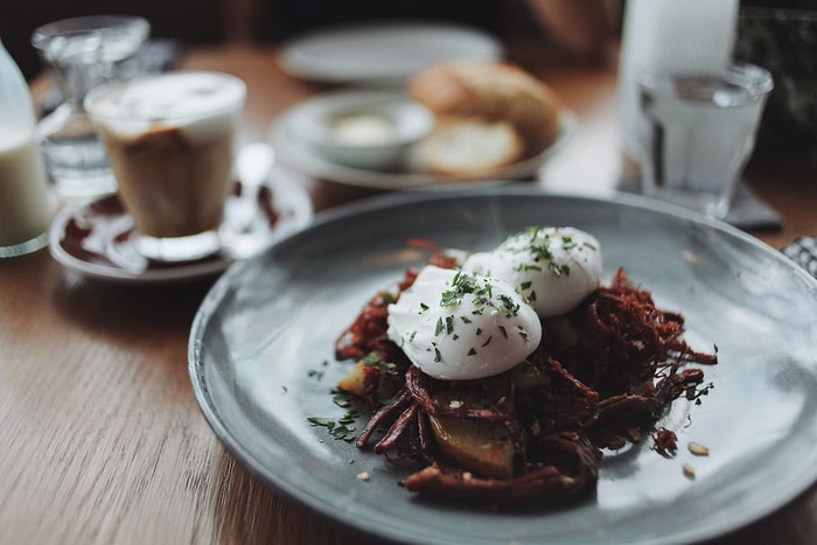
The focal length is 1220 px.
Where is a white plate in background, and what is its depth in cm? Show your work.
Pixel: (382, 51)
Edges: (279, 61), (498, 42)
Apparent size = √((498 − 279)² + (61 − 42)²) = 220 px
Real size ≈ 16.5 cm
Distance from the camera = focal length × real size ÷ apparent size = 1220 × 16.5 ÷ 220 = 91.5 cm
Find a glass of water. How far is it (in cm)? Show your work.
Pixel: (74, 78)
Edges: (67, 197), (97, 15)
Apparent size = √((97 − 67)² + (197 − 15)²) = 184 px
Real size ≈ 10.5 cm
Distance from the camera = focal length × real size ÷ apparent size = 1220 × 10.5 ÷ 184 = 69.6 cm
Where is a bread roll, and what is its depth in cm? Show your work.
Pixel: (491, 97)
Edges: (416, 76), (558, 117)
Apparent size = √((558 − 416)² + (117 − 76)²) = 148 px
Real size ≈ 9.2 cm
Distance from the camera = focal length × real size ÷ apparent size = 1220 × 9.2 ÷ 148 = 75.8 cm
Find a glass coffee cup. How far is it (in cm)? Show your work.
Pixel: (172, 155)
Edges: (165, 74), (181, 260)
Apparent size = √((181 − 165)² + (260 − 74)²) = 187 px
Real size ≈ 9.4 cm
Distance from the camera = focal length × real size ÷ apparent size = 1220 × 9.4 ÷ 187 = 61.3 cm
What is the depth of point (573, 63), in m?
0.909
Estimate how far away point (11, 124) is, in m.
0.609
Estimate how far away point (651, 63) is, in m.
0.690
